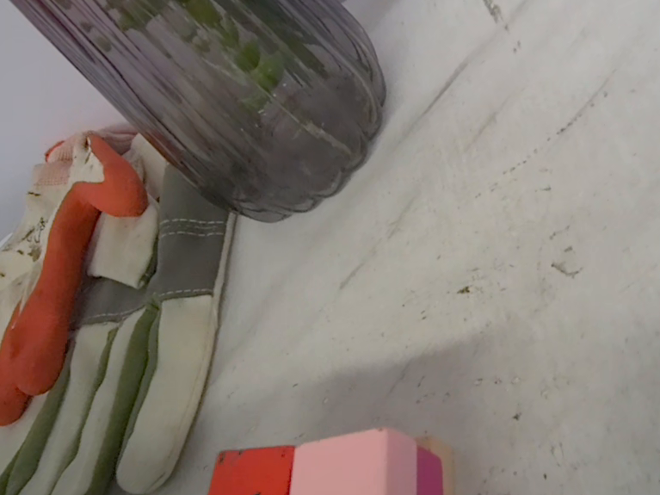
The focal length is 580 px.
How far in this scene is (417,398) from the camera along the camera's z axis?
0.632ft

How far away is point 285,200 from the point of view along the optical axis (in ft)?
0.891

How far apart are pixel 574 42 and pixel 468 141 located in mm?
56

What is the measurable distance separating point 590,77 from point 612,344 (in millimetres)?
104

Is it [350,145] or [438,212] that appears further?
[350,145]

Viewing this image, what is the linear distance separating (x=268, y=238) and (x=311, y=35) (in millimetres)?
90

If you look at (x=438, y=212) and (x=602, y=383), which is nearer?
(x=602, y=383)

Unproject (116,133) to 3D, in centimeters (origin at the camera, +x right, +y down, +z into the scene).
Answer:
(-14.1, -7.4, 46.0)

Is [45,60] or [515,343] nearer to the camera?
[515,343]

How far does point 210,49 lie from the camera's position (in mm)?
230

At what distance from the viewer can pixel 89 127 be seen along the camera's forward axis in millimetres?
462

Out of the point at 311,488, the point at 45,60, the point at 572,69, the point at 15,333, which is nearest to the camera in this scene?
the point at 311,488

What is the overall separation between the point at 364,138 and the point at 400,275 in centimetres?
6.9

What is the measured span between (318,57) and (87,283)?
0.624 feet

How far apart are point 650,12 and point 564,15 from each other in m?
0.037

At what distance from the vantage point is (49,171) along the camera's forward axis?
43.2cm

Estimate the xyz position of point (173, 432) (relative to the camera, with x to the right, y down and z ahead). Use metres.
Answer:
(-0.059, 0.070, 0.251)

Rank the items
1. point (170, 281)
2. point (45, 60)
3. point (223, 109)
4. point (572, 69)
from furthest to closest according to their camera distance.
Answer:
point (45, 60) > point (170, 281) > point (223, 109) > point (572, 69)

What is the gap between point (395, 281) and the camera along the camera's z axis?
22.4cm

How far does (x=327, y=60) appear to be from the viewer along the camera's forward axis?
0.247 metres

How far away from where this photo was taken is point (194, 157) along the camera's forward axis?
26.3 centimetres

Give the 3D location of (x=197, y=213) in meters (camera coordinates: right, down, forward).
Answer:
(-0.060, -0.015, 0.309)

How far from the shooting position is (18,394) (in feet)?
1.112
